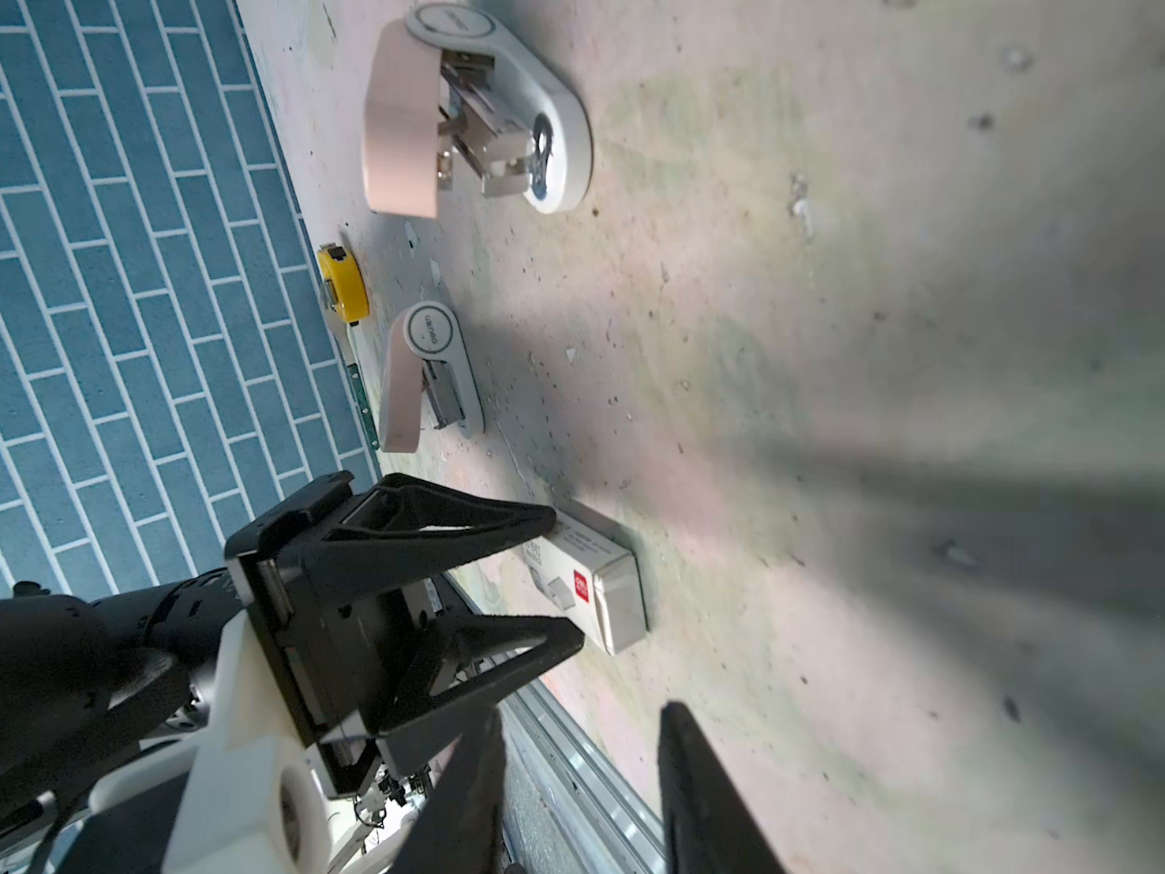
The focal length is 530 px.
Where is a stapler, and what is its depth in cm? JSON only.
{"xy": [462, 93], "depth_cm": 13.5}
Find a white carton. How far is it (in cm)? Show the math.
Pixel: (583, 570)
Edges: (547, 535), (646, 630)
Size in pixels = √((646 − 547)² + (630 − 535)²) = 137 px
Real size ≈ 4.4 cm
Depth = focal length × real size ÷ size in pixels = 530 × 4.4 ÷ 137 = 17.0 cm
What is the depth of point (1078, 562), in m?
0.068
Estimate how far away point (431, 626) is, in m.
0.223
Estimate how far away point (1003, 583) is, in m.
0.077
